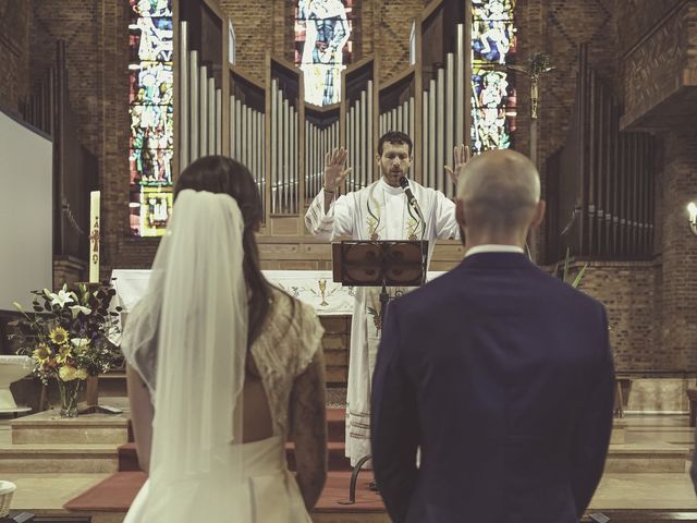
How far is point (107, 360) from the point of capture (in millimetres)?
7109

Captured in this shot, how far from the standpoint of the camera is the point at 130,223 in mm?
14656

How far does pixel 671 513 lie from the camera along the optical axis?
190 inches

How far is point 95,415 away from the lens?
23.4 feet

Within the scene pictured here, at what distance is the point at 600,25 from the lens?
47.6 feet

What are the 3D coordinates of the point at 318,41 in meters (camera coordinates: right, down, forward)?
(-0.44, -3.26, 14.87)

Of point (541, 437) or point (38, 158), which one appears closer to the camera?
point (541, 437)

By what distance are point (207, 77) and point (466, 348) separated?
31.1 feet

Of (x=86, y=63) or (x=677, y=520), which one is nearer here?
(x=677, y=520)

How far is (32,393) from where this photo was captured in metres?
10.2

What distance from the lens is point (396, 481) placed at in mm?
2104

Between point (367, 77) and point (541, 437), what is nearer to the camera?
point (541, 437)

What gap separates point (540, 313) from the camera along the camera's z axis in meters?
1.99

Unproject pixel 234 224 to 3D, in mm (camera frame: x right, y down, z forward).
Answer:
(-251, -80, 2209)

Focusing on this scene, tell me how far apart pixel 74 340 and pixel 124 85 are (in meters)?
8.59

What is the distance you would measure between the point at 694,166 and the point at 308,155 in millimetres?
5083

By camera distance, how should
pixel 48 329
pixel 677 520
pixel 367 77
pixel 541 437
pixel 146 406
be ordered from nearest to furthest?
pixel 541 437 < pixel 146 406 < pixel 677 520 < pixel 48 329 < pixel 367 77

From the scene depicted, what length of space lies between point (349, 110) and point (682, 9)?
369cm

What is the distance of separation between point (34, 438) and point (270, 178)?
475cm

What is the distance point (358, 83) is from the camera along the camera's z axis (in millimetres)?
11094

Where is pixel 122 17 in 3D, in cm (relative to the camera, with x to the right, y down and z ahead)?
(-335, -361, 1484)

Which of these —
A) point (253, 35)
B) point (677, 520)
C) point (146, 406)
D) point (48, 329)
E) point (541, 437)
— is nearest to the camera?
point (541, 437)

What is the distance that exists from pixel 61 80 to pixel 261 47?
2901mm
